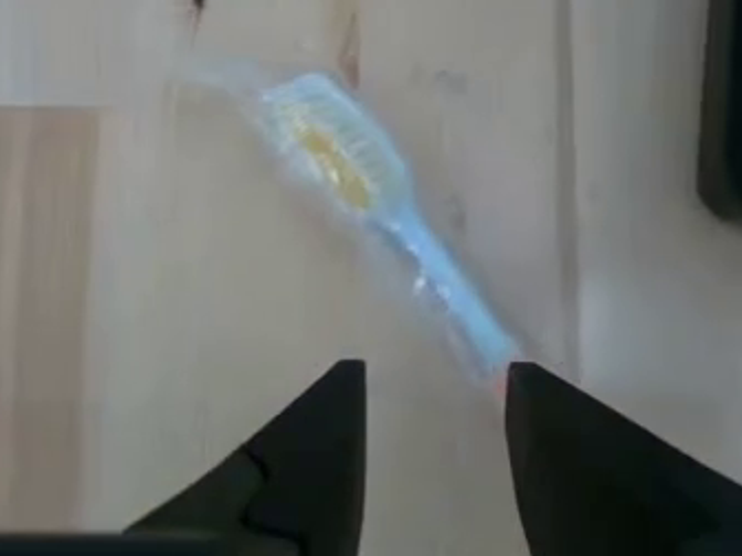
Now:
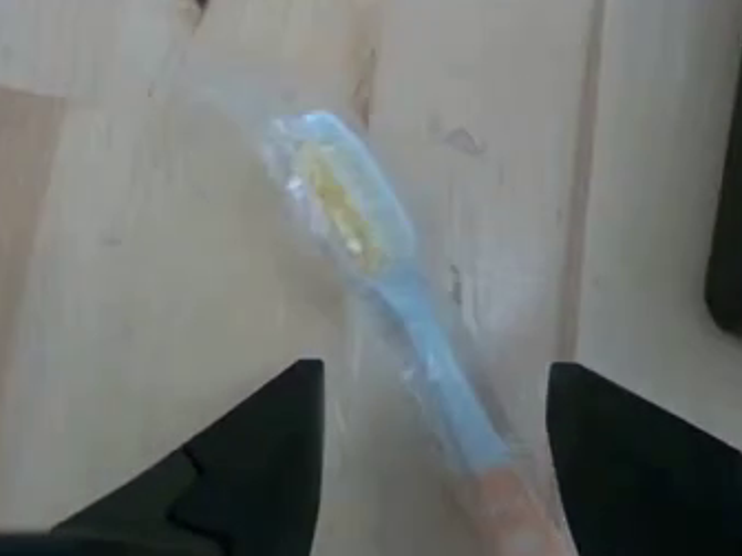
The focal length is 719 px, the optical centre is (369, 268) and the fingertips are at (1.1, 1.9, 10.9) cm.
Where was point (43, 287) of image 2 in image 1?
[103, 269]
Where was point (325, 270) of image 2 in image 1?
[326, 211]
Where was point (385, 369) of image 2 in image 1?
[401, 294]
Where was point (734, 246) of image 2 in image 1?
[715, 135]
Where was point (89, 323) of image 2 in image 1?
[144, 293]
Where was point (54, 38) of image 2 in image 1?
[81, 58]
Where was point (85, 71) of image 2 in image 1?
[111, 81]
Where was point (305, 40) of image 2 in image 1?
[291, 16]
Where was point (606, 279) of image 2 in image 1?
[601, 188]
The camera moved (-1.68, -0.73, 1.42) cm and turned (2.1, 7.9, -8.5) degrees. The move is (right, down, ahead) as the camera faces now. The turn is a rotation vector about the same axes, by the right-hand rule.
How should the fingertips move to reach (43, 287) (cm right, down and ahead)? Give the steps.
In image 1: (103, 269)
Lens distortion: small
Without the rotation = (103, 269) rotated by (-2.1, -7.9, 8.5) degrees = (-15, 247)
Parallax in x = -15 - 43 = -58 px
Pixels from centre = -15 - 369 = -384 px
Depth = (focal length × move right - pixels from centre × move ahead) / parallax = (719 × (-1.68) - (-384) × 1.42) / (-58) = (-1207.92 - (-545.28)) / (-58) = -662.64 / (-58) = 11.4 cm
Right of the camera = (x - centre x) × depth / focal length = (43 - 369) × 11.4 / 719 = -5.2 cm
Down from the camera = (y - centre y) × depth / focal length = (287 - 268) × 11.4 / 719 = 0.3 cm
From the fingertips = (right, down, depth) - fingertips = (-5.2, 0.3, 11.4) - (1.1, 1.9, 10.9) = (-6.3, -1.6, 0.5) cm
Would closing now pinch that exact spot? no
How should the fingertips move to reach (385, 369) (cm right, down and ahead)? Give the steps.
In image 1: (401, 294)
Lens distortion: small
Without the rotation = (401, 294) rotated by (-2.1, -7.9, 8.5) degrees = (296, 318)
Parallax in x = 296 - 385 = -89 px
Pixels from centre = 296 - 369 = -73 px
Depth = (focal length × move right - pixels from centre × move ahead) / parallax = (719 × (-1.68) - (-73) × 1.42) / (-89) = (-1207.92 - (-103.66)) / (-89) = -1104.26 / (-89) = 12.4 cm
Right of the camera = (x - centre x) × depth / focal length = (385 - 369) × 12.4 / 719 = 0.3 cm
Down from the camera = (y - centre y) × depth / focal length = (369 - 268) × 12.4 / 719 = 1.7 cm
From the fingertips = (right, down, depth) - fingertips = (0.3, 1.7, 12.4) - (1.1, 1.9, 10.9) = (-0.8, -0.2, 1.5) cm
Would closing now pinch that exact spot? no
